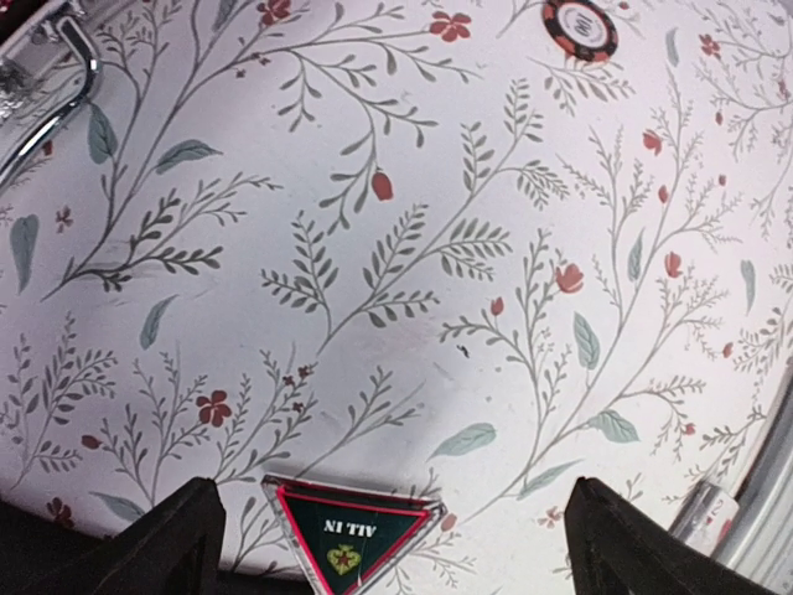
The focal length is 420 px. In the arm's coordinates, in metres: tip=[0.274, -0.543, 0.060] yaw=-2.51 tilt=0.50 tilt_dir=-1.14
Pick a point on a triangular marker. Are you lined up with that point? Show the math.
Triangular marker: pixel (348, 536)
Where the gripper would land: (379, 441)
Error right in the picture ≈ -0.012 m
Error up in the picture ≈ -0.037 m
Picture right, in the arm's axes = (cos(yaw), sin(yaw)) = (cos(-2.51), sin(-2.51)) = (-0.807, -0.590)
Picture up, in the arm's axes = (-sin(yaw), cos(yaw)) = (0.590, -0.807)
Move = error right × picture right + error up × picture up = -0.012 × (-0.807, -0.590) + (-0.037) × (0.590, -0.807) = (-0.012, 0.037) m
New position = tip + move = (0.274, -0.543) + (-0.012, 0.037) = (0.262, -0.506) m
Distance to move = √((-0.012)² + 0.037²) = 0.039 m
Lined up (within 0.02 m)? 0.039 ≥ 0.02, so no
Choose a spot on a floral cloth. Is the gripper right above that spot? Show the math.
Floral cloth: pixel (389, 244)
Where the gripper would land: (379, 441)
Error right in the picture ≈ 0.004 m
Error up in the picture ≈ 0.070 m
Picture right, in the arm's axes = (cos(yaw), sin(yaw)) = (cos(-2.51), sin(-2.51)) = (-0.807, -0.590)
Picture up, in the arm's axes = (-sin(yaw), cos(yaw)) = (0.590, -0.807)
Move = error right × picture right + error up × picture up = 0.004 × (-0.807, -0.590) + 0.070 × (0.590, -0.807) = (0.038, -0.059) m
New position = tip + move = (0.274, -0.543) + (0.038, -0.059) = (0.312, -0.602) m
Distance to move = √(0.038² + (-0.059)²) = 0.070 m
Lined up (within 0.02 m)? 0.070 ≥ 0.02, so no
